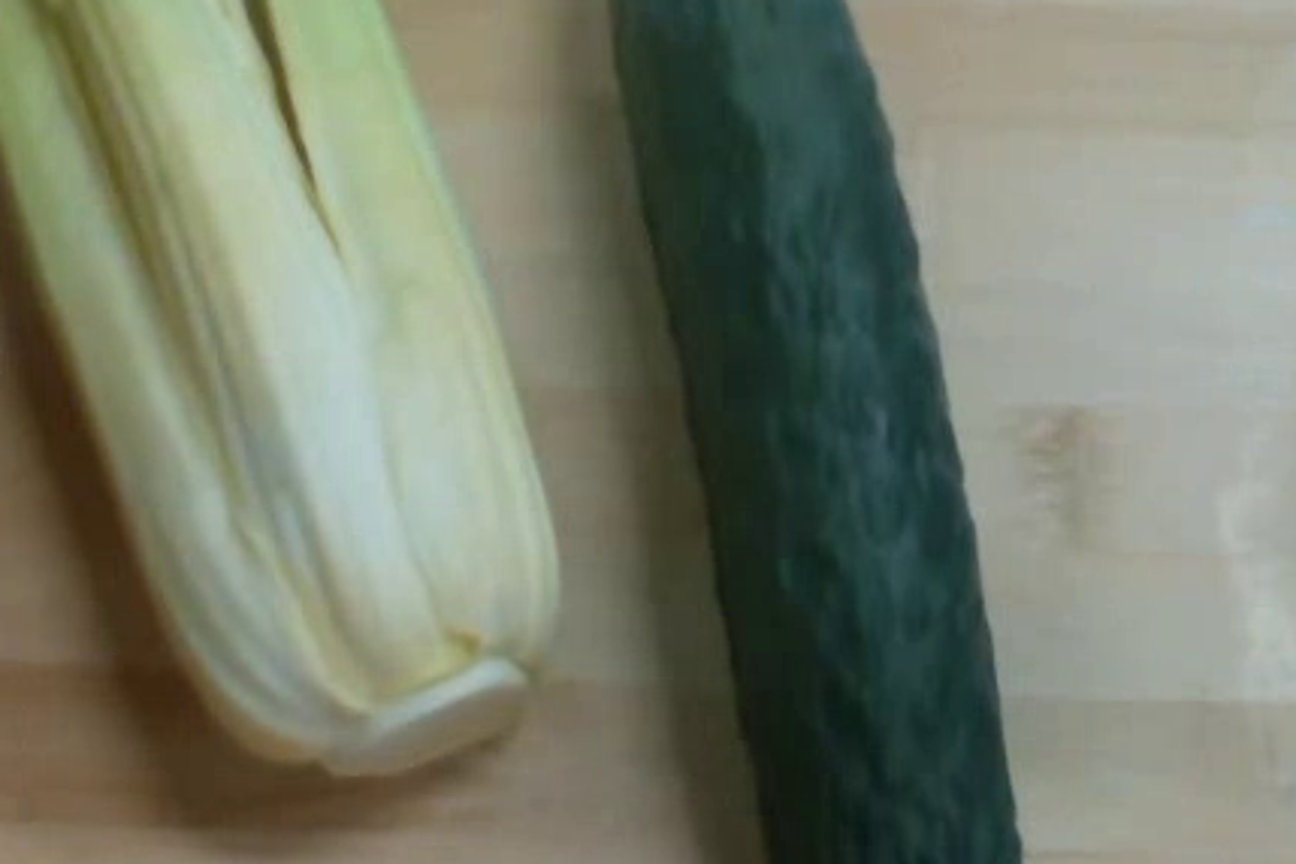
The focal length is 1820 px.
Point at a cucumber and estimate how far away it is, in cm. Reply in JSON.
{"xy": [762, 146], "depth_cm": 25.7}
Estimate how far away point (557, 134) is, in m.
0.302
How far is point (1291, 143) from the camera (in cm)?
30.9
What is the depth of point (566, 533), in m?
0.286
